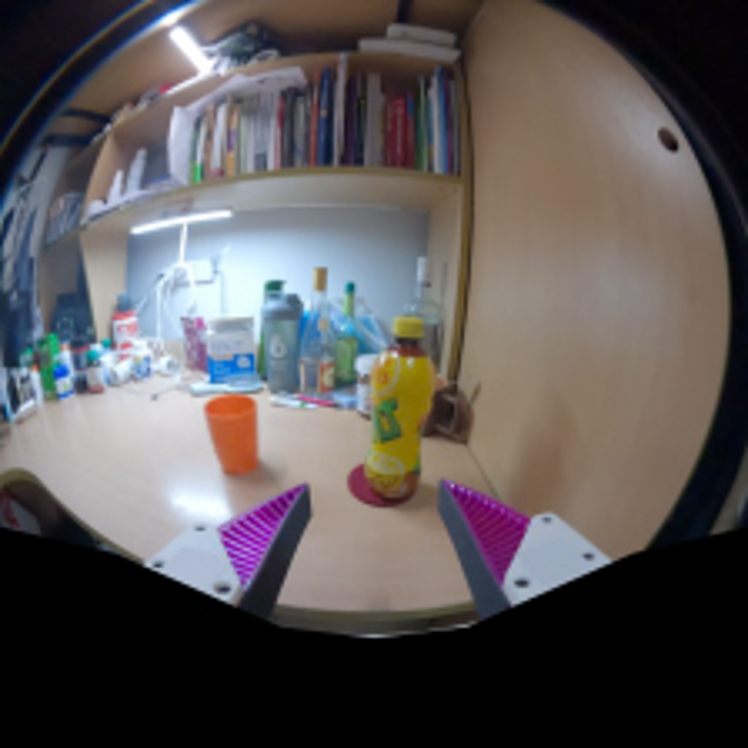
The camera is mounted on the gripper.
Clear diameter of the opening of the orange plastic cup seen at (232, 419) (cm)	6.6
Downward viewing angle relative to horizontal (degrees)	18
